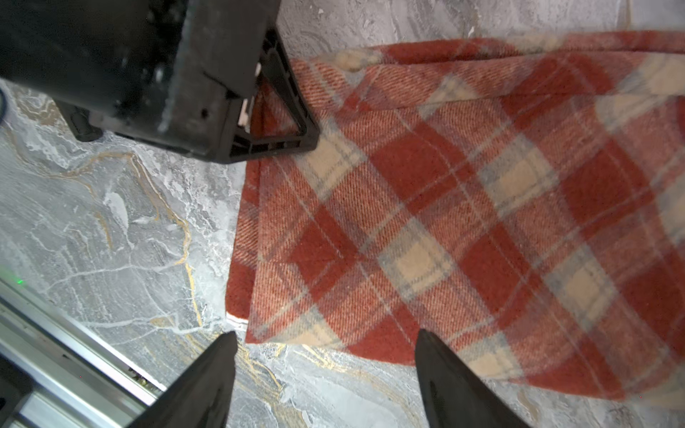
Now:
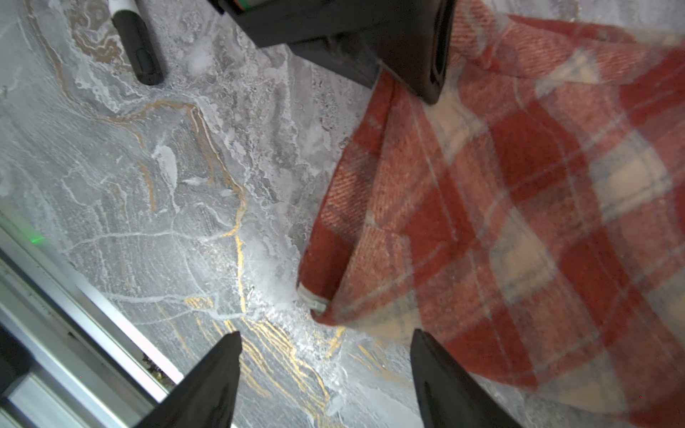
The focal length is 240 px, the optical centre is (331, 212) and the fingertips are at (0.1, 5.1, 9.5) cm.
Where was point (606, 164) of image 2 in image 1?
[493, 169]
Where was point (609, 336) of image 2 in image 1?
[506, 320]
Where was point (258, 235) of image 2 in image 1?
[204, 261]
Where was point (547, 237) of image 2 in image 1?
[449, 238]
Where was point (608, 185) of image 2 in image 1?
[498, 186]
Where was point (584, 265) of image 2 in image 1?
[486, 259]
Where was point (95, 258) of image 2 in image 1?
[69, 294]
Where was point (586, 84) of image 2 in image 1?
[466, 101]
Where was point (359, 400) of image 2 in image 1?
[307, 387]
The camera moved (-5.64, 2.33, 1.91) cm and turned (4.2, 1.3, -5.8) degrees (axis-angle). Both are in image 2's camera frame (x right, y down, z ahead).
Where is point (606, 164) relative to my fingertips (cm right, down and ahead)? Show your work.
In image 1: (493, 169)
Lens distortion: small
Without the rotation = (493, 169) rotated by (-4.2, -1.3, 5.8) degrees = (487, 203)
Parallax in x = 487 - 606 = -119 px
Pixels from centre = 487 - 331 = 156 px
Depth = (focal length × move right - pixels from centre × move ahead) / parallax = (240 × (-5.64) - 156 × 1.91) / (-119) = (-1353.6 - 297.96) / (-119) = -1651.56 / (-119) = 13.9 cm
Right of the camera ≈ 16.0 cm
Down from the camera ≈ -2.6 cm
Offset = (right, down, depth) - fingertips = (16.0, -2.6, 13.9) - (0.1, 5.1, 9.5) = (15.9, -7.7, 4.4) cm
If I closed now, would that point be between the fingertips? no
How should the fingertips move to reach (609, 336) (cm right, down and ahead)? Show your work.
In image 1: (506, 320)
Lens distortion: small
Without the rotation = (506, 320) rotated by (-4.2, -1.3, 5.8) degrees = (492, 358)
Parallax in x = 492 - 609 = -117 px
Pixels from centre = 492 - 331 = 161 px
Depth = (focal length × move right - pixels from centre × move ahead) / parallax = (240 × (-5.64) - 161 × 1.91) / (-117) = (-1353.6 - 307.51) / (-117) = -1661.11 / (-117) = 14.2 cm
Right of the camera ≈ 16.5 cm
Down from the camera ≈ 6.9 cm
Offset = (right, down, depth) - fingertips = (16.5, 6.9, 14.2) - (0.1, 5.1, 9.5) = (16.4, 1.8, 4.7) cm
If I closed now, would that point be between the fingertips? no
